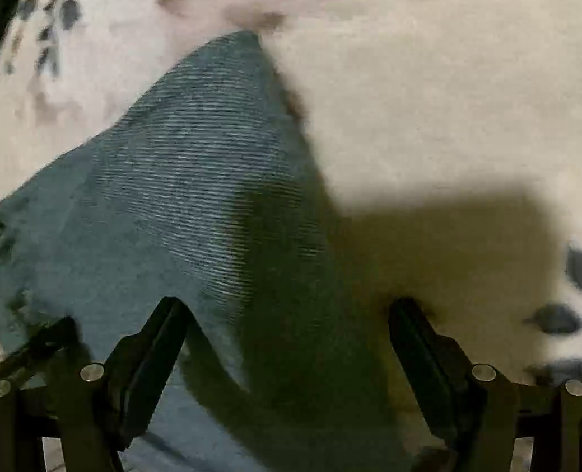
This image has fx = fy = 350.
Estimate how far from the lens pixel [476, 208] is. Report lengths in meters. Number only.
0.080
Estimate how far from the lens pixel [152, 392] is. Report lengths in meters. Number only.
0.082
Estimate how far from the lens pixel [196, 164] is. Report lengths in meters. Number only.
0.105
